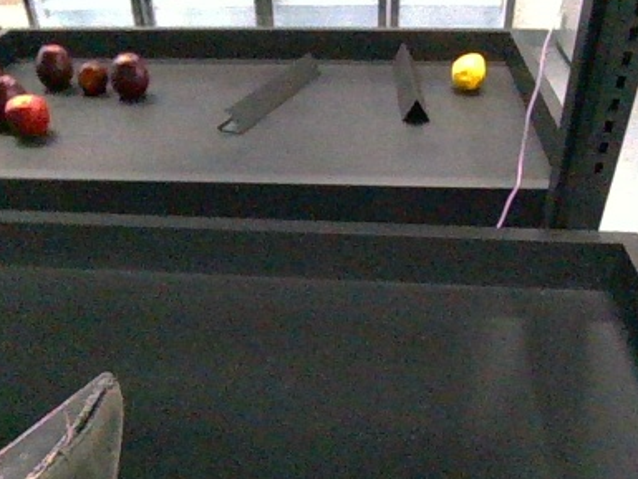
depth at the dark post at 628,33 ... 25.5 inches
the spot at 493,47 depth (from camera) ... 57.5 inches
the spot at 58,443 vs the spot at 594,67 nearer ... the spot at 58,443
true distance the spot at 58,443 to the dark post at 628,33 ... 27.5 inches
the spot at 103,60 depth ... 60.8 inches
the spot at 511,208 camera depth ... 33.6 inches
